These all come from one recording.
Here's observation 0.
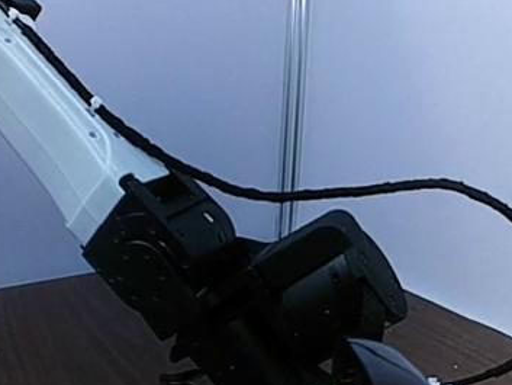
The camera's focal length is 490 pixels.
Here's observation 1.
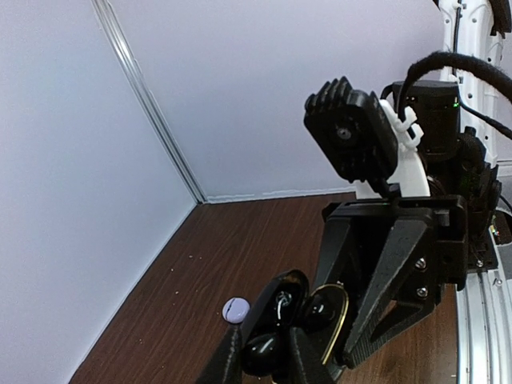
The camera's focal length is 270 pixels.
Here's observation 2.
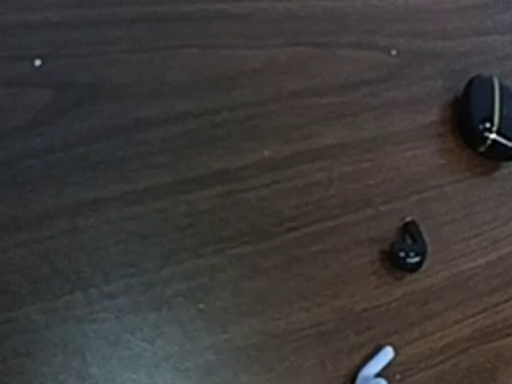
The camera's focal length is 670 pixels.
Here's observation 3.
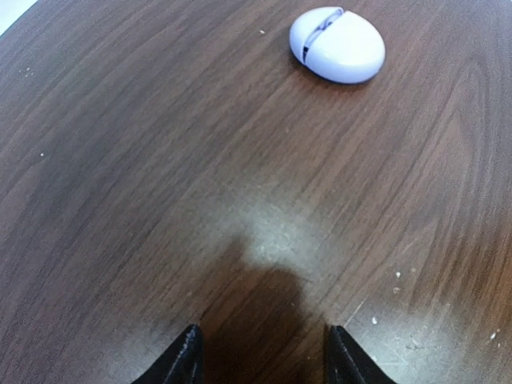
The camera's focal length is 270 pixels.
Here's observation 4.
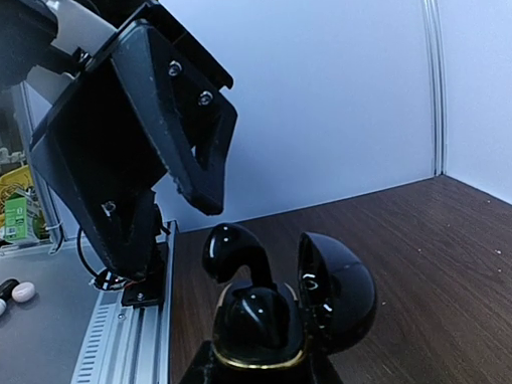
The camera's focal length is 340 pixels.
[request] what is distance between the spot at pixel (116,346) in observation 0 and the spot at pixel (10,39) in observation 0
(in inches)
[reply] about 15.2 inches
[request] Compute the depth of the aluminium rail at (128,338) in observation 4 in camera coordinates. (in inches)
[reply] about 16.5 inches
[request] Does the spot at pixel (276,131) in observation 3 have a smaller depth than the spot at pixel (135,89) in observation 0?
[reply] yep
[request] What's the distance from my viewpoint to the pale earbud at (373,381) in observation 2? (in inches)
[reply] about 11.2 inches
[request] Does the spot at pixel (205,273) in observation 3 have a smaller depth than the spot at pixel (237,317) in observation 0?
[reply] yep
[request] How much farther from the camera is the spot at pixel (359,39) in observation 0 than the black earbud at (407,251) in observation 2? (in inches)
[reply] 21.0 inches
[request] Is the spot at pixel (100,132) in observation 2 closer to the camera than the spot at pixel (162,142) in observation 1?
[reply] yep
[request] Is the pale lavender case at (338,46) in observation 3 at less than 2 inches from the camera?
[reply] nope
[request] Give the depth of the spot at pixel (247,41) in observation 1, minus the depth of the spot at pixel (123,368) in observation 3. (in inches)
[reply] 17.8 inches
